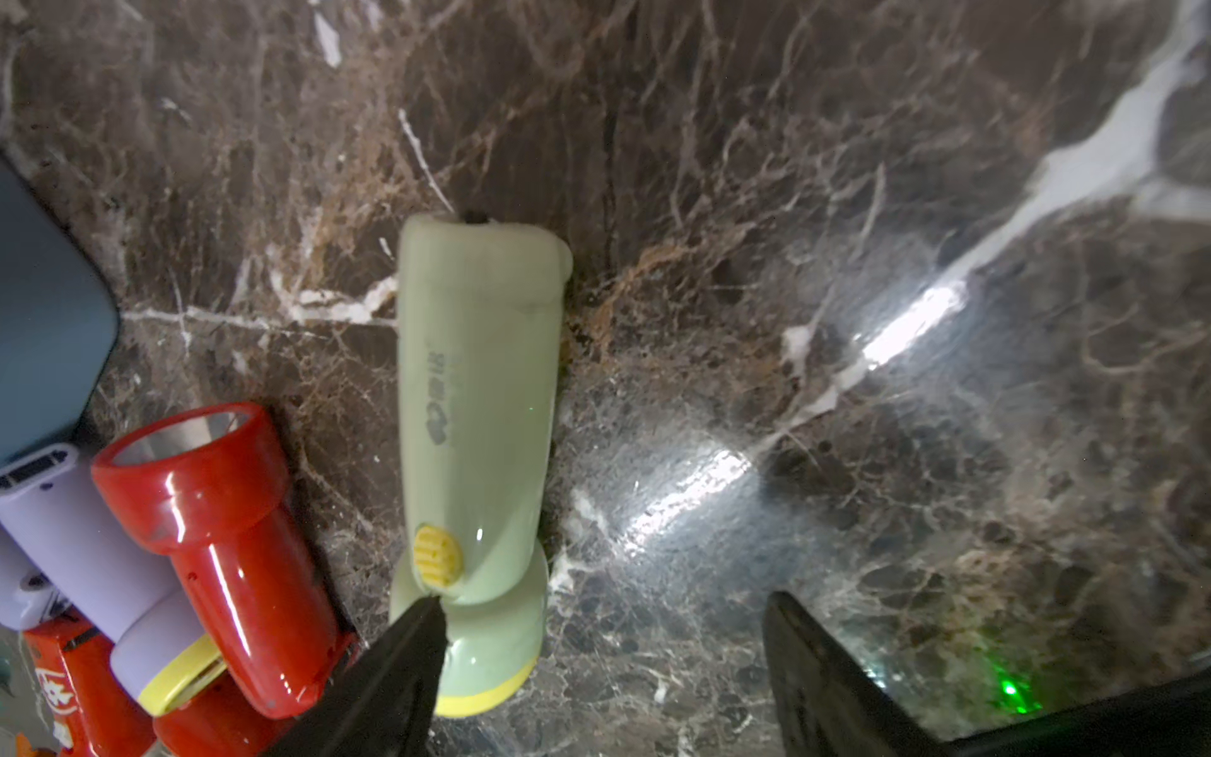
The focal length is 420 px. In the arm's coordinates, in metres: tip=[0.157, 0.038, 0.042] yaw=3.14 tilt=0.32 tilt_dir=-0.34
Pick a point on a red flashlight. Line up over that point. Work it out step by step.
Red flashlight: pixel (191, 479)
Spot straight below the gripper: (644, 508)
Offset right in the image ≈ -0.149 m
Offset up in the image ≈ -0.001 m
Image right, in the arm's axes = (cos(yaw), sin(yaw)) = (cos(3.14), sin(3.14)) = (-1.000, 0.002)
Image up, in the arm's axes = (-sin(yaw), cos(yaw)) = (-0.002, -1.000)
Move = offset right × image right + offset up × image up = -0.149 × (-1.000, 0.002) + (-0.001) × (-0.002, -1.000) = (0.149, 0.001) m
Goal = tip + move = (0.157, 0.038) + (0.149, 0.001) = (0.306, 0.039) m
Length of the move = √(0.149² + 0.001²) = 0.149 m
Lined up to begin with (within 0.02 m)? 0.149 ≥ 0.02, so no
